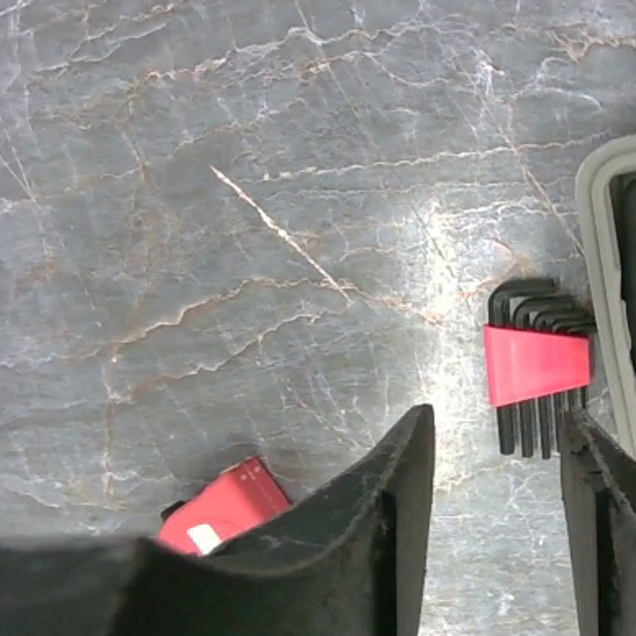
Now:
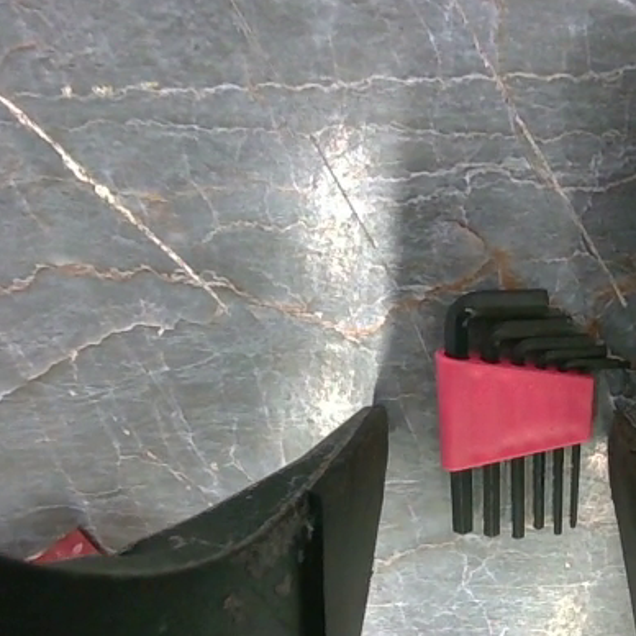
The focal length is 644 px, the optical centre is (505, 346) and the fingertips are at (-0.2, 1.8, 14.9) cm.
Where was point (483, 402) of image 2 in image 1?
[515, 358]
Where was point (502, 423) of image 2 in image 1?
[529, 372]
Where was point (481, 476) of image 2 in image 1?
[517, 410]
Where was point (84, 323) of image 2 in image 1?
[268, 317]
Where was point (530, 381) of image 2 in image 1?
[545, 342]
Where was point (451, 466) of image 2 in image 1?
[496, 402]
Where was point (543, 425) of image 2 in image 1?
[556, 372]
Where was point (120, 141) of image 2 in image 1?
[294, 203]
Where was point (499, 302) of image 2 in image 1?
[521, 290]
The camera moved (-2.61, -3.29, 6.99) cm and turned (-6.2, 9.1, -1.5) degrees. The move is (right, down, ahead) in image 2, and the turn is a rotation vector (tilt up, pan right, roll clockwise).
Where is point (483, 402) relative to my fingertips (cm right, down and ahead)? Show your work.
In image 1: (515, 358)
Lens distortion: small
Corrected for the turn = (515, 358) rotated by (6.2, -9.1, 1.5) degrees = (412, 287)
Parallax in y = 287 - 402 = -115 px
Pixels from centre = 287 - 346 = -59 px
Depth = (focal length × move down - pixels from centre × move ahead) / parallax = (644 × (-3.29) - (-59) × 6.99) / (-115) = (-2118.76 - (-412.41)) / (-115) = -1706.35 / (-115) = 14.8 cm
Right of the camera = (x - centre x) × depth / focal length = (483 - 505) × 14.8 / 644 = -0.5 cm
Down from the camera = (y - centre y) × depth / focal length = (402 - 346) × 14.8 / 644 = 1.3 cm
From the fingertips = (right, down, depth) - fingertips = (-0.5, 1.3, 14.8) - (-0.2, 1.8, 14.9) = (-0.3, -0.5, -0.1) cm
Between the fingers? yes
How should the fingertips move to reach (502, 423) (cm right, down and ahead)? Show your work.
In image 1: (529, 372)
Lens distortion: small
Corrected for the turn = (529, 372) rotated by (6.2, -9.1, 1.5) degrees = (426, 301)
Parallax in y = 301 - 423 = -122 px
Pixels from centre = 301 - 346 = -45 px
Depth = (focal length × move down - pixels from centre × move ahead) / parallax = (644 × (-3.29) - (-45) × 6.99) / (-122) = (-2118.76 - (-314.55)) / (-122) = -1804.21 / (-122) = 14.8 cm
Right of the camera = (x - centre x) × depth / focal length = (502 - 505) × 14.8 / 644 = -0.1 cm
Down from the camera = (y - centre y) × depth / focal length = (423 - 346) × 14.8 / 644 = 1.8 cm
From the fingertips = (right, down, depth) - fingertips = (-0.1, 1.8, 14.8) - (-0.2, 1.8, 14.9) = (0.1, 0.0, -0.1) cm
Between the fingers? yes
